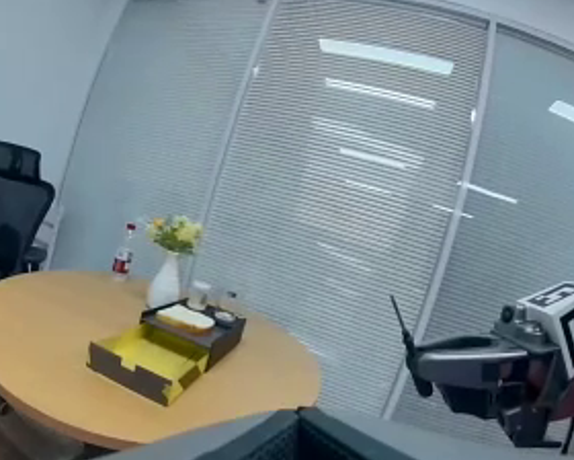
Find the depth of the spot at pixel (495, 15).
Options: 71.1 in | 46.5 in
46.5 in
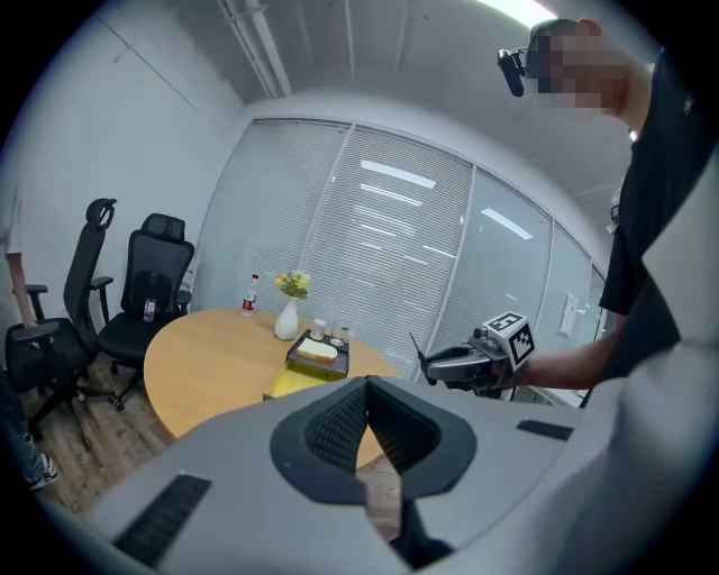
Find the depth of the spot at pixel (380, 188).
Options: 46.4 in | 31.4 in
46.4 in
